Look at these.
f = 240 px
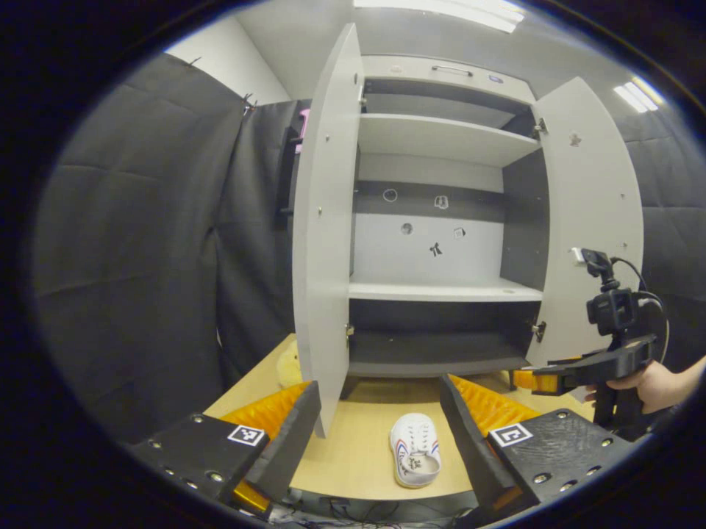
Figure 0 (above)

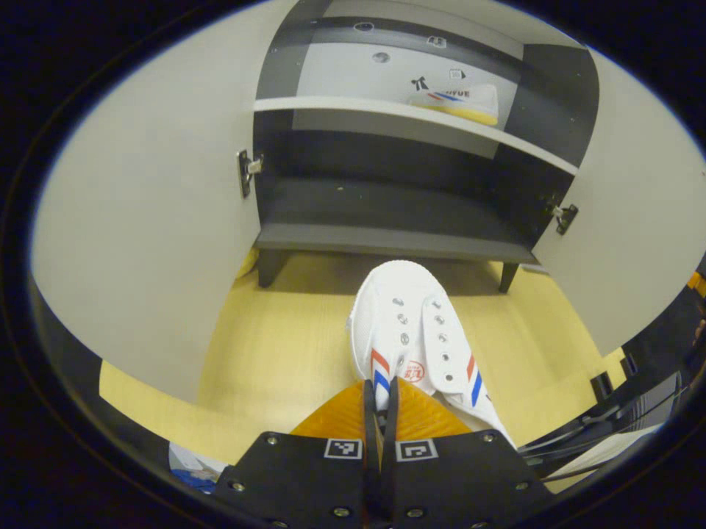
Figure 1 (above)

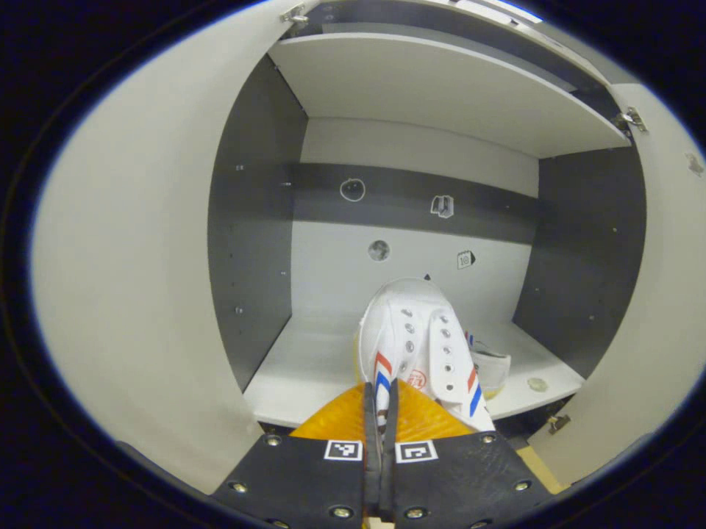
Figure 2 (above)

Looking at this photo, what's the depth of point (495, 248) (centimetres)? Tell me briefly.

Estimated at 26.7 cm.

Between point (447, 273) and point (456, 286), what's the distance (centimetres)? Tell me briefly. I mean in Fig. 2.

2.6 cm

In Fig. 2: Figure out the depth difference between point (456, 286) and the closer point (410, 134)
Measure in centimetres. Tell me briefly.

4.8 cm farther.

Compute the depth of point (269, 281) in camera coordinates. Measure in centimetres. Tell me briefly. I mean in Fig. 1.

About 33.7 cm.

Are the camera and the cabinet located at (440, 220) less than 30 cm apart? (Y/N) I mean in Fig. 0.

N.

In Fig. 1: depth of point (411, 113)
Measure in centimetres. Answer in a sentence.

I'd say 15.3 cm.

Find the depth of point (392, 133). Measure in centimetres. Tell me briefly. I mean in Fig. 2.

Roughly 23.7 cm from the viewpoint.

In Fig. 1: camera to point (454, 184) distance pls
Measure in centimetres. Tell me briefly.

About 44.9 cm.

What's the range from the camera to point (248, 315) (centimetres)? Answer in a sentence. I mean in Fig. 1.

It's roughly 29.4 cm from the lens.

